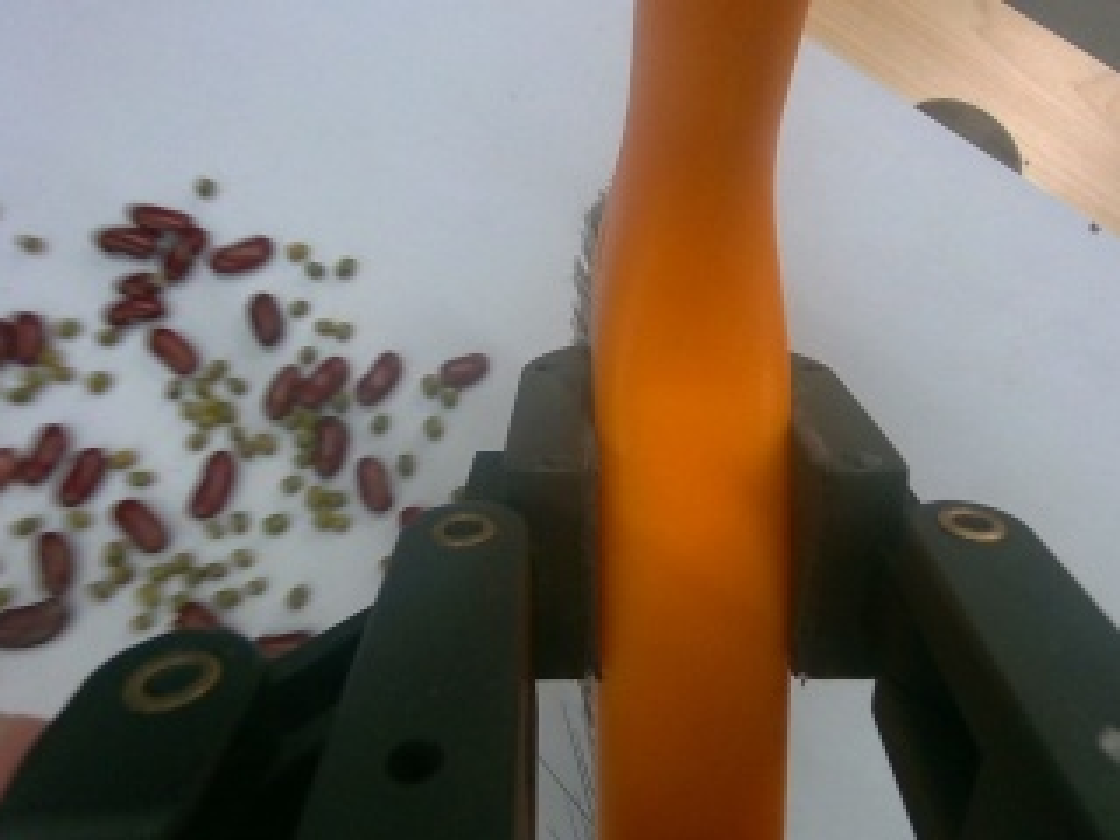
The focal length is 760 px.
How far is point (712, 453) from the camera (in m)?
0.075
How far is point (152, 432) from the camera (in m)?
0.190
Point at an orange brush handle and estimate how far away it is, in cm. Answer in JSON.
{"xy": [691, 306], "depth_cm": 7.3}
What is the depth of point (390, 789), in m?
0.044
